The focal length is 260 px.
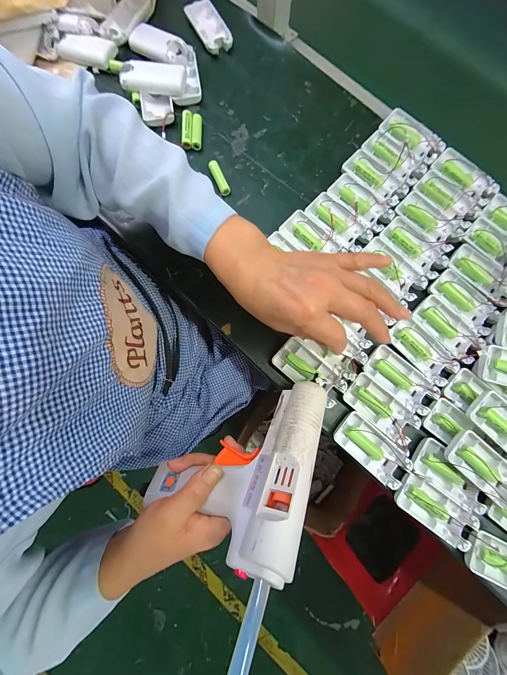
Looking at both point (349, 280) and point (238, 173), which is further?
point (238, 173)

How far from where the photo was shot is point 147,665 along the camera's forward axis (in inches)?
34.36

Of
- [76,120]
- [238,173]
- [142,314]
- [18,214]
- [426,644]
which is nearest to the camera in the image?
[18,214]

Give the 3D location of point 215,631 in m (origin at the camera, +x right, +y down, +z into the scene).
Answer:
(-0.134, 1.033, 0.905)

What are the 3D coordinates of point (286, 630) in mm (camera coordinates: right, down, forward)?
(117, 1048, 919)

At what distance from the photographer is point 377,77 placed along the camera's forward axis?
406 mm

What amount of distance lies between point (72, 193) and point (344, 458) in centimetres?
95.5

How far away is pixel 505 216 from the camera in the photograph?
35.7cm

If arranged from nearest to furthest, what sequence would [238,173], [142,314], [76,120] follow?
1. [76,120]
2. [142,314]
3. [238,173]

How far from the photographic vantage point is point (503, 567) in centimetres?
29.1

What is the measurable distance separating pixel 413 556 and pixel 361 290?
29.98 inches

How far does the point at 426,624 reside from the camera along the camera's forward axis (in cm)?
46.4

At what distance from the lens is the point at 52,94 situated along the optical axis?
197 mm

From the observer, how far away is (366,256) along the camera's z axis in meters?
0.230

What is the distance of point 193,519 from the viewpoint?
22.8cm

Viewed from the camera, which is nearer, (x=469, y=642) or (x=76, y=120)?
(x=76, y=120)

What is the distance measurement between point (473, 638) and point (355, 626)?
736 millimetres

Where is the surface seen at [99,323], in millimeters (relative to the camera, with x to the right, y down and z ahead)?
(-134, -13, 225)

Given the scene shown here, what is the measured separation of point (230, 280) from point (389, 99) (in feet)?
1.419

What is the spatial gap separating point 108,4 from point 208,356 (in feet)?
1.877

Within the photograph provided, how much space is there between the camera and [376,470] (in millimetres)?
319

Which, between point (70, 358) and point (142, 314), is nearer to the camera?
point (70, 358)

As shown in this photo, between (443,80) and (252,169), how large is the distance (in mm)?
317
